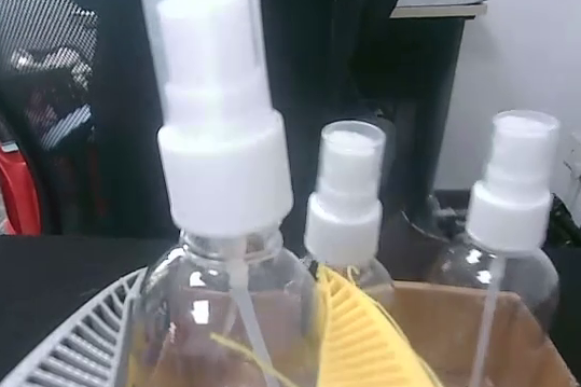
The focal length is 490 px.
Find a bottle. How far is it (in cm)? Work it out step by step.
Location: (343, 211)
Opposite edges: (307, 217), (381, 213)
Size in pixels = sqrt((381 - 307)^2 + (217 - 213)^2) = 74 px
Actual size ≈ 2.2 cm
Depth = focal length * actual size / size in pixels = 490 * 2.2 / 74 = 14.6 cm
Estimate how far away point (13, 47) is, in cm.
55.7
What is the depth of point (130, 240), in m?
0.359
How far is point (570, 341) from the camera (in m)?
0.269
